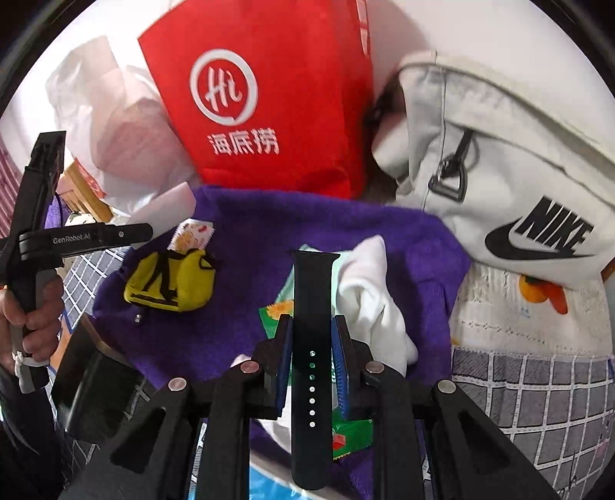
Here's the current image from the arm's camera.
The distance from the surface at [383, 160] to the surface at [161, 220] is 22.6 cm.
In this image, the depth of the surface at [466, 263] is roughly 16.1 cm.
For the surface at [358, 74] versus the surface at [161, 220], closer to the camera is the surface at [358, 74].
